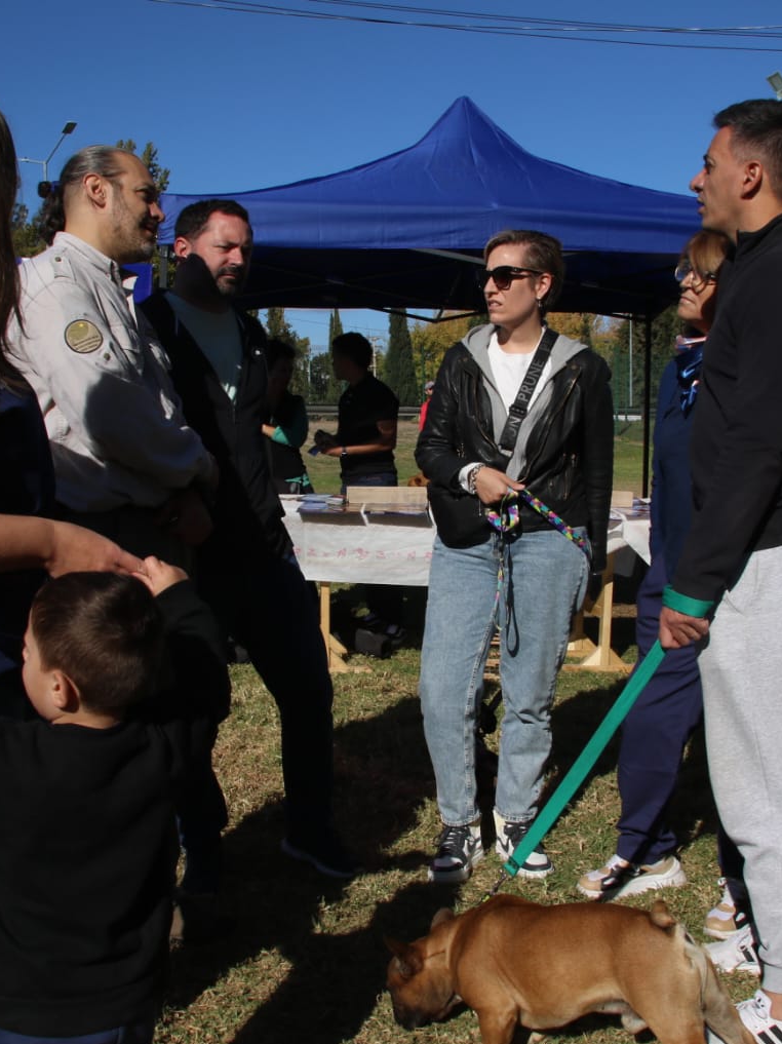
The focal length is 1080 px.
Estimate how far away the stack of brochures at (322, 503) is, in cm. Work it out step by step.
Endpoints: (299, 503), (345, 505)
Real size ≈ 28.4 cm
Size in the image = √((345 − 299)² + (505 − 503)²) = 46 px
Depth = focal length × real size / size in the image = 1080 × 28.4 / 46 = 666.8 cm
